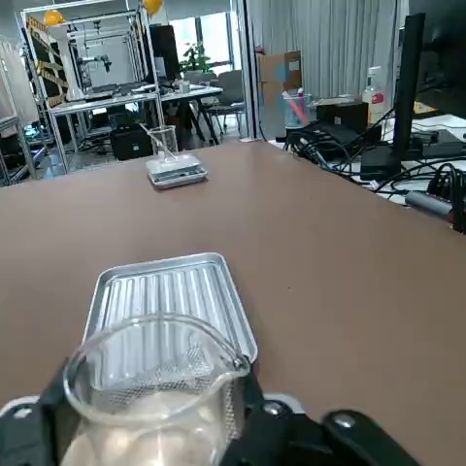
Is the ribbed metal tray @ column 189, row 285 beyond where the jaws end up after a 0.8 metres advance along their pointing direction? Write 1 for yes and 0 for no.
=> 0
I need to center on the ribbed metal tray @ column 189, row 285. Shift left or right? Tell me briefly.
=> I'm going with right.
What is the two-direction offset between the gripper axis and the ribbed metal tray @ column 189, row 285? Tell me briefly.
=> Move 0.020 metres right and 0.063 metres down.
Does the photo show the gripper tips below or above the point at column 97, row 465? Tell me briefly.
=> The gripper tips appear above the point at column 97, row 465 in the photo.
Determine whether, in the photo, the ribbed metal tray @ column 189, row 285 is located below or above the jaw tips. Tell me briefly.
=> In the photo, the ribbed metal tray @ column 189, row 285 is above the jaw tips.
